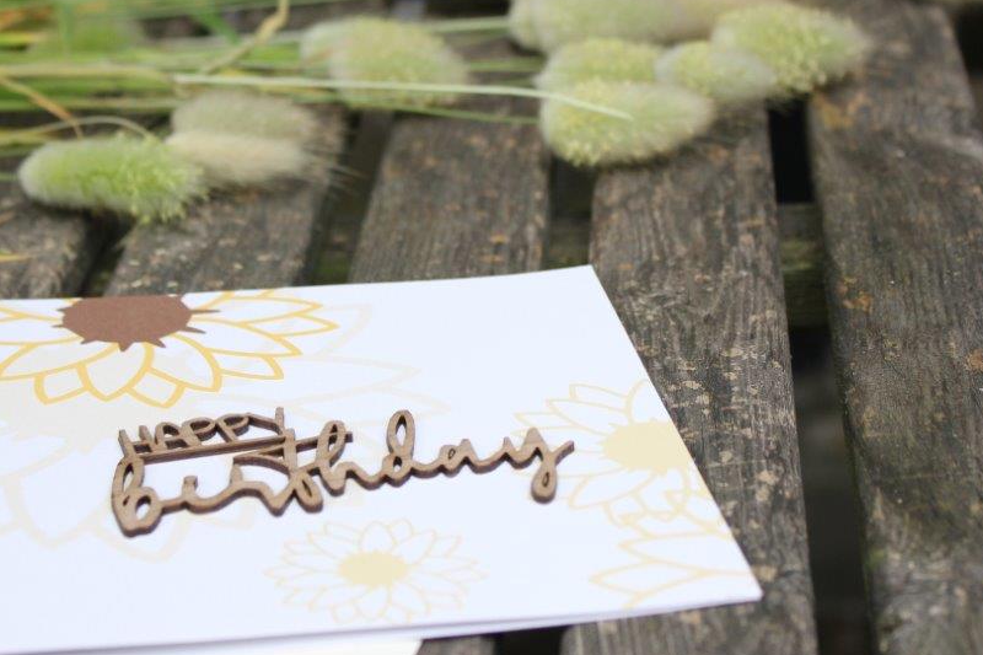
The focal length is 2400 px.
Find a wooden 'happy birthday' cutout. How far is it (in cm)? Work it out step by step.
Pixel: (295, 470)
Edge pixels: (112, 476), (575, 447)
Size in pixels = sqrt((575 - 112)^2 + (476 - 447)^2) = 464 px
Physical size ≈ 8.4 cm
Distance = focal length * physical size / size in pixels = 2400 * 8.4 / 464 = 43.4 cm
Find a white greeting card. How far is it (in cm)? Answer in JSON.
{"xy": [291, 470], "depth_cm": 43.3}
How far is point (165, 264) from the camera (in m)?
0.519
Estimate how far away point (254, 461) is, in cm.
43.7
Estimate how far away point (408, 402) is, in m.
0.459
